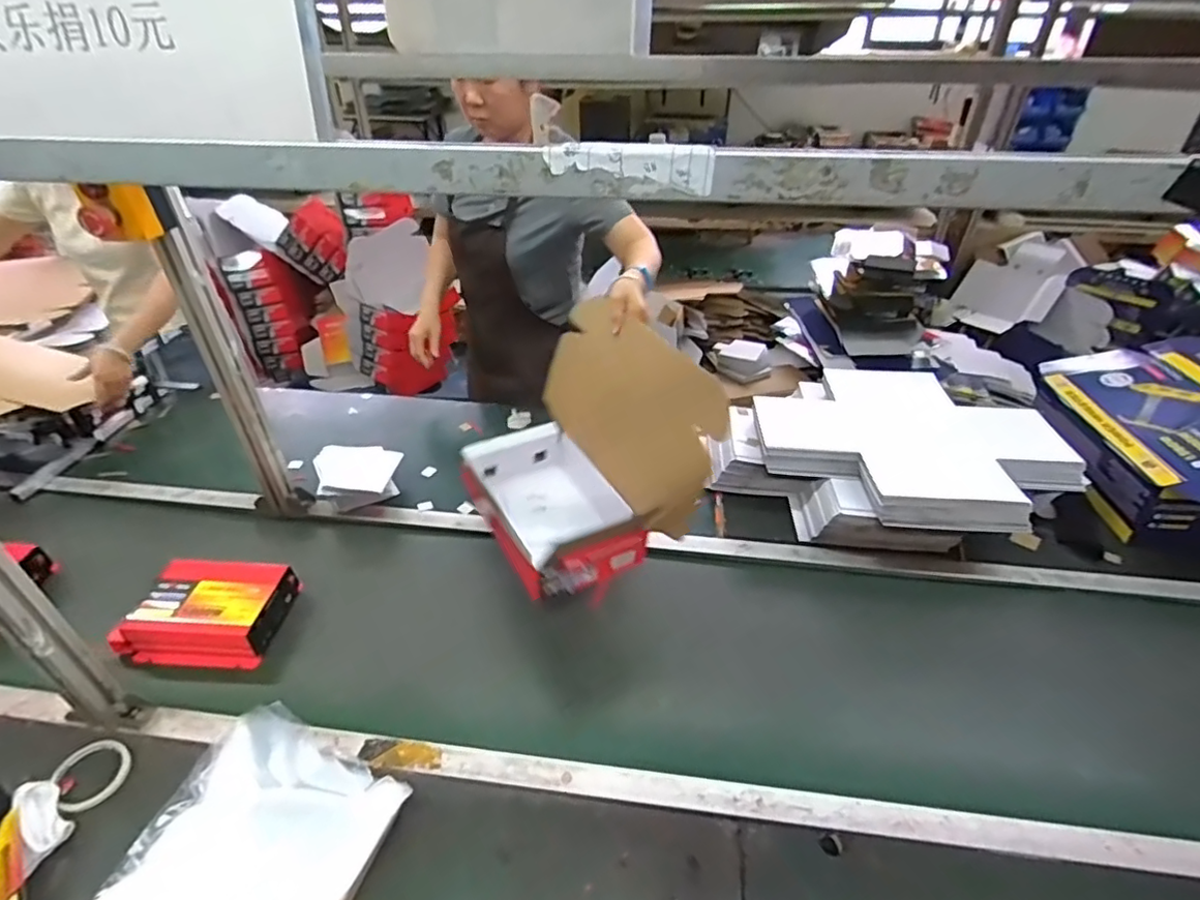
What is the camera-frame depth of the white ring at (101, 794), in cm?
79.2
